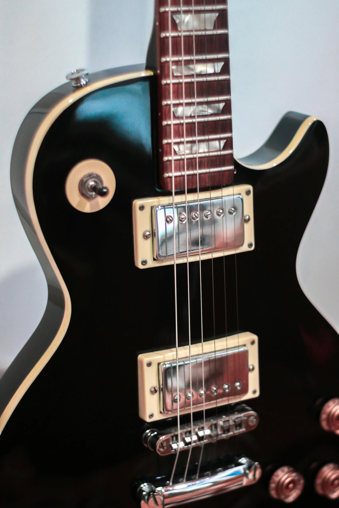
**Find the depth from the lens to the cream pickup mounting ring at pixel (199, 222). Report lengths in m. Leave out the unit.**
0.607

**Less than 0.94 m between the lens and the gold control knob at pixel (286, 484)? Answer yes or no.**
Yes

